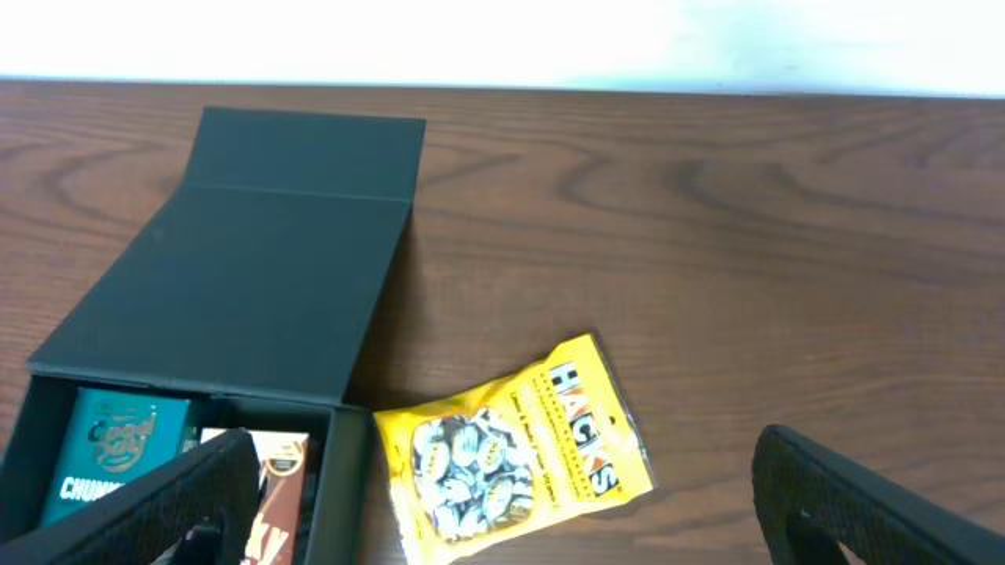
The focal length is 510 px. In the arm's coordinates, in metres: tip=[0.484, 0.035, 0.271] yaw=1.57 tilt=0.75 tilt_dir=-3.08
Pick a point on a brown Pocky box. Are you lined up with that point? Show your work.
Brown Pocky box: pixel (280, 446)
Spot straight below the gripper: (519, 452)
Offset right in the image ≈ -0.160 m
Offset up in the image ≈ 0.001 m
Image right, in the arm's axes = (cos(yaw), sin(yaw)) = (cos(1.57), sin(1.57)) = (0.001, 1.000)
Image up, in the arm's axes = (-sin(yaw), cos(yaw)) = (-1.000, 0.001)
Move = offset right * image right + offset up * image up = -0.160 * (0.001, 1.000) + 0.001 * (-1.000, 0.001) = (-0.001, -0.160) m
New position = tip + move = (0.484, 0.035) + (-0.001, -0.160) = (0.483, -0.125) m
Distance to move = sqrt((-0.001)^2 + (-0.160)^2) = 0.160 m
Lined up (within 0.02 m)? 0.160 >= 0.02, so no
